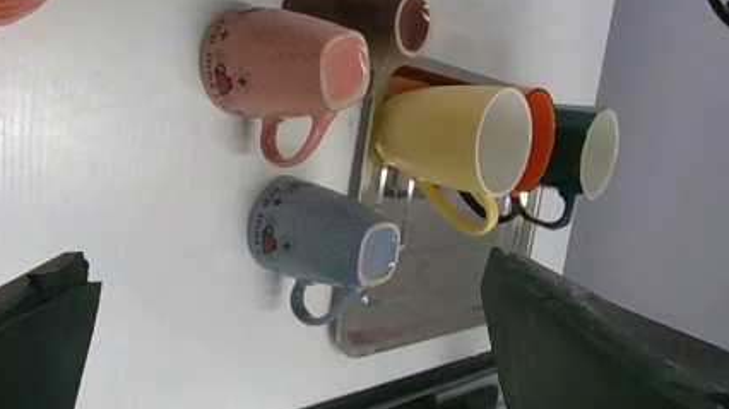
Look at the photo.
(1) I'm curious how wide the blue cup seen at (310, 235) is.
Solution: About 7.6 centimeters.
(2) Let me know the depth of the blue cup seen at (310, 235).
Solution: Estimated at 43.2 centimeters.
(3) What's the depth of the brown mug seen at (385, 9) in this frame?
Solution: Somewhere near 40.6 centimeters.
